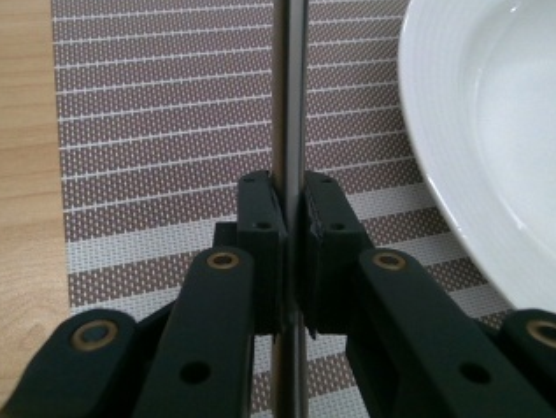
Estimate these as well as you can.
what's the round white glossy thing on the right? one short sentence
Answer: It's a white dish, like a plate or shallow bowl, partly out of frame.
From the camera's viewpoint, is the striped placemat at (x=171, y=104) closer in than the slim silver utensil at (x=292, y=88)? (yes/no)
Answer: No
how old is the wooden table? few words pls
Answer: Can't tell from the photo.
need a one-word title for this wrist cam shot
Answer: Grasp
